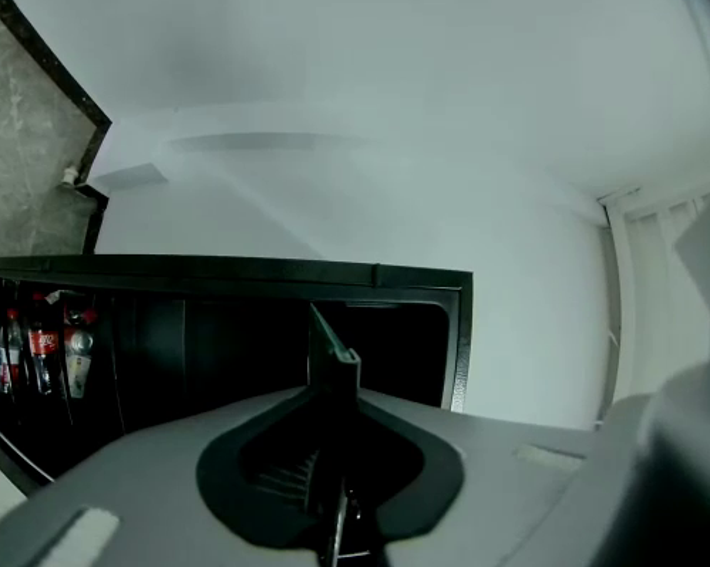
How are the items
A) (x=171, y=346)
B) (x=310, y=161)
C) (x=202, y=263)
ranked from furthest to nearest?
(x=310, y=161) → (x=171, y=346) → (x=202, y=263)

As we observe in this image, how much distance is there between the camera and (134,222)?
44.2cm

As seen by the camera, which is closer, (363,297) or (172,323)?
(363,297)

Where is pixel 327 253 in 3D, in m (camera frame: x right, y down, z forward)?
(-0.073, -0.082, 0.575)

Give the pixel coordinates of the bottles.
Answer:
(41,347)

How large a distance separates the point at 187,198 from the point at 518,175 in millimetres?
1229

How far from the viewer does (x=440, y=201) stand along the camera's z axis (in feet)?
2.17

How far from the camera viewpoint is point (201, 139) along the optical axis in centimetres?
49.4

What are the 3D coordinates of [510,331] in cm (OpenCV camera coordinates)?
(56.9, 17.3, 69.9)

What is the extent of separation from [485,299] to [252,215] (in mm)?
776

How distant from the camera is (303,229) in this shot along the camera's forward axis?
1.852 ft

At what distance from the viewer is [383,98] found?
1.952ft

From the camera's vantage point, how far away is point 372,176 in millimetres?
614

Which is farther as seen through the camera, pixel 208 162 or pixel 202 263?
pixel 208 162

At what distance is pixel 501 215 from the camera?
0.72 meters

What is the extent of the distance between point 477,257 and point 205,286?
2.496 ft

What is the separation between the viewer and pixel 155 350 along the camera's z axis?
382 mm

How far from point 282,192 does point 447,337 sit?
1.814 feet
